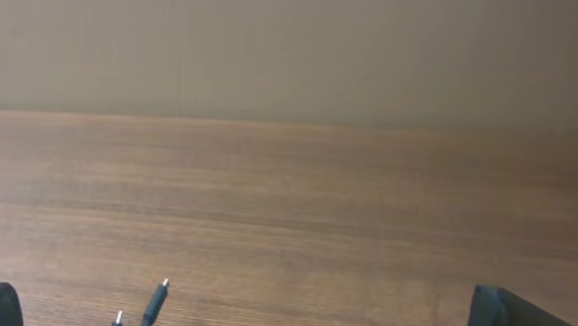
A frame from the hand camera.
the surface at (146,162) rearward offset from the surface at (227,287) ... 17 cm
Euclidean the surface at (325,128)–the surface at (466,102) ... 18 cm
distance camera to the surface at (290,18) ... 58 cm
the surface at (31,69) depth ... 64 cm
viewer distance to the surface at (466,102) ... 61 cm
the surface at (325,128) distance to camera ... 62 cm
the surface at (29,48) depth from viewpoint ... 63 cm
